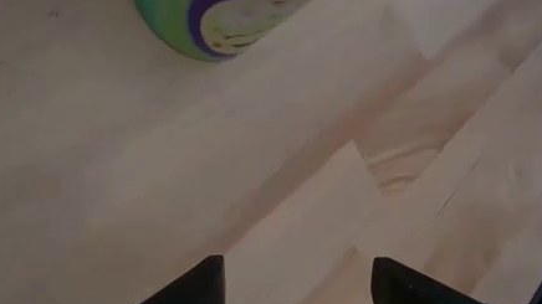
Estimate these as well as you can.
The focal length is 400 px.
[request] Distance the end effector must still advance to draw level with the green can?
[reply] 0.054m
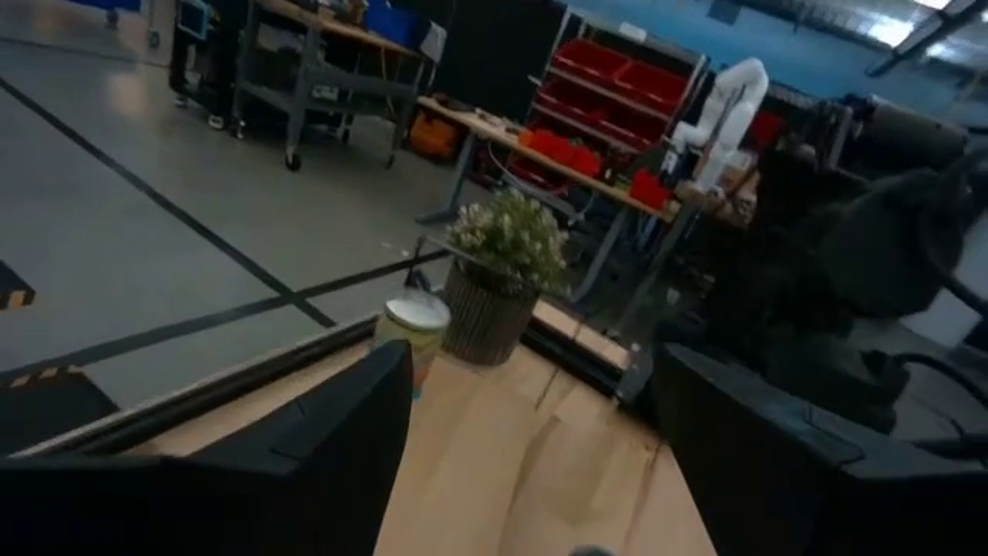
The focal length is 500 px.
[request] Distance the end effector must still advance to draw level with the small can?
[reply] 0.342m
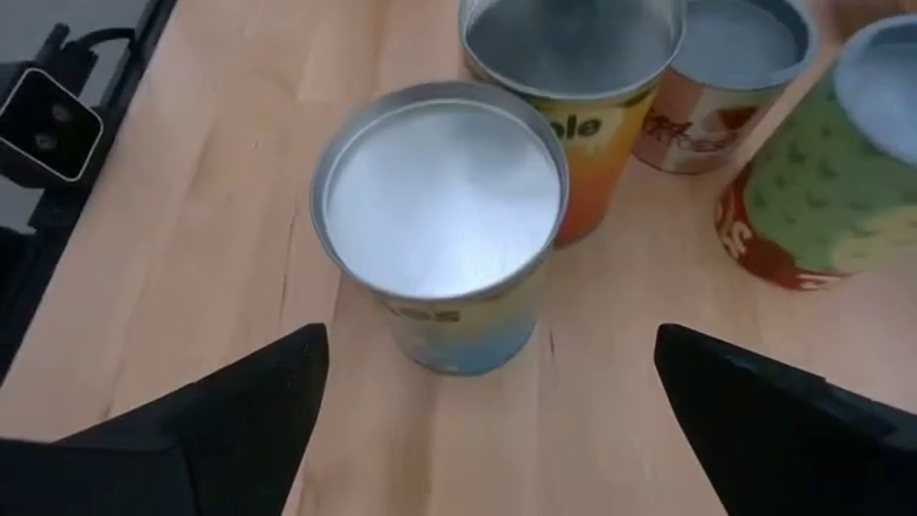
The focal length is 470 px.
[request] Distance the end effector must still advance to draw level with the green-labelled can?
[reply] 0.059m
